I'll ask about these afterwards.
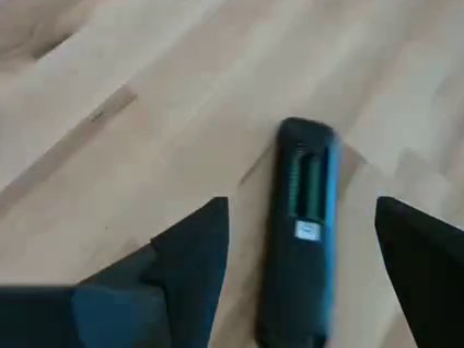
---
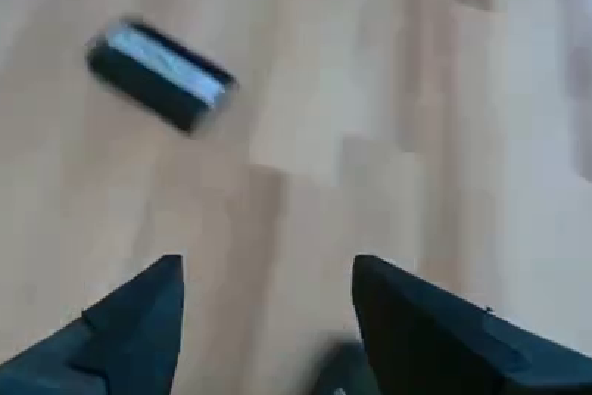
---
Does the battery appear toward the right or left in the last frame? Left
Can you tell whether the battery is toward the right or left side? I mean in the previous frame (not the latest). Right
